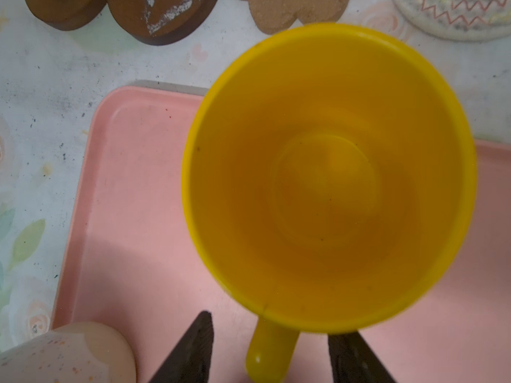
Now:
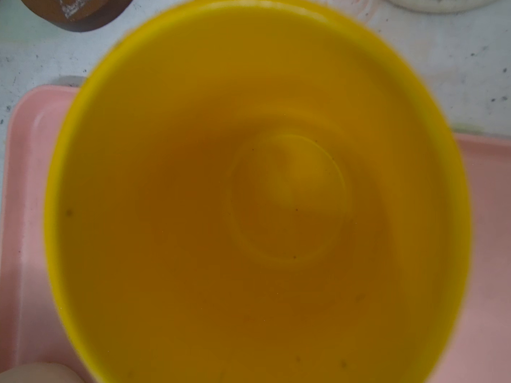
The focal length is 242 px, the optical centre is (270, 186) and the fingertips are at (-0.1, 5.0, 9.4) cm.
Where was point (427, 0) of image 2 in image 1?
[455, 30]
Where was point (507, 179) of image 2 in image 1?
out of view
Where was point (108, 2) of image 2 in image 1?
[185, 23]
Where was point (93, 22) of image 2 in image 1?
[170, 38]
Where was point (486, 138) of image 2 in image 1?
[505, 145]
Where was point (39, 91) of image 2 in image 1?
[122, 90]
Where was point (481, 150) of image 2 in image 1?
[501, 156]
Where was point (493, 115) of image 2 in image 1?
out of view
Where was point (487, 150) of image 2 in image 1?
[506, 156]
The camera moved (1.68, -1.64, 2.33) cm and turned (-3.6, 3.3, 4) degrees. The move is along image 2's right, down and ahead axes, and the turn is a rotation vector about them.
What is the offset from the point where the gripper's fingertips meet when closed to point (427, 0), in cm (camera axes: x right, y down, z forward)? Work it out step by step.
Same point in image 1: (455, 30)
Lens distortion: small
With the camera's turn undone = (455, 30) rotated by (3.6, -3.3, -4) degrees = (430, 2)
Shift in x = 430 - 427 = 3 px, too small to triangulate
Depth by eye ≈ 12.1 cm
Right of the camera ≈ 7.9 cm
Down from the camera ≈ -8.7 cm
Offset = (right, down, depth) - fingertips = (7.9, -8.7, 12.1) - (-0.1, 5.0, 9.4) = (8.0, -13.7, 2.7) cm
Between the fingers? no
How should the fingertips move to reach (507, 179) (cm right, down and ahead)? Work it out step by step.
Same point in image 1: out of view, so can't triangulate
Depth by eye ≈ 11.9 cm
Right of the camera = (x - centre x) * depth / focal length = (507 - 270) * 11.9 / 242 = 11.7 cm
Down from the camera = (y - centre y) * depth / focal length = (179 - 186) * 11.9 / 242 = -0.3 cm
Offset = (right, down, depth) - fingertips = (11.7, -0.3, 11.9) - (-0.1, 5.0, 9.4) = (11.8, -5.3, 2.5) cm
Between the fingers? no
